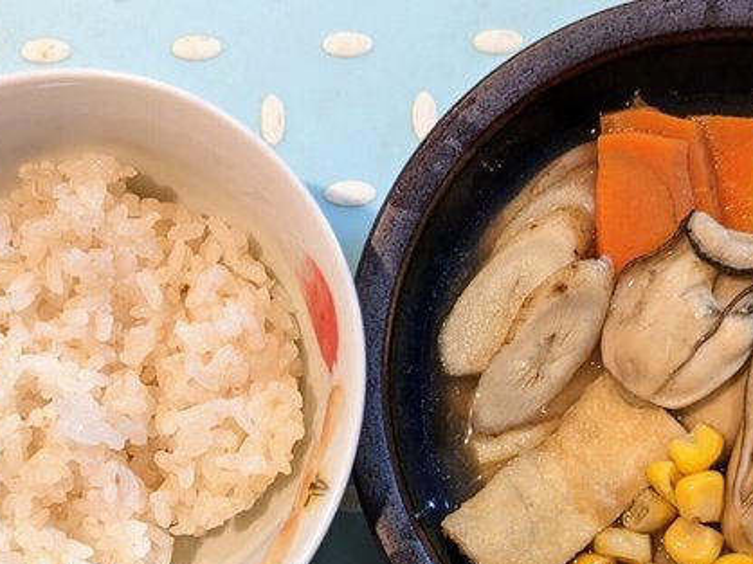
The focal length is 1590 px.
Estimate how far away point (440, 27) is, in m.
0.361
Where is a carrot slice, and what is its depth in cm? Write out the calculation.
Position in the image: (638, 193)
Opposite edges: (616, 271), (651, 134)
Span in pixels = √((651 − 616)² + (271 − 134)²) = 141 px
Actual span ≈ 3.0 cm
Depth = focal length × actual span / span in pixels = 1590 × 3.0 / 141 = 33.8 cm
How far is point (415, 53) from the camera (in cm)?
36.0
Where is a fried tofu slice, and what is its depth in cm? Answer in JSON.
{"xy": [561, 489], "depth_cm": 33.6}
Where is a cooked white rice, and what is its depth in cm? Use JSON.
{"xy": [90, 388], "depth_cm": 30.5}
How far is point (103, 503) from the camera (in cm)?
30.6
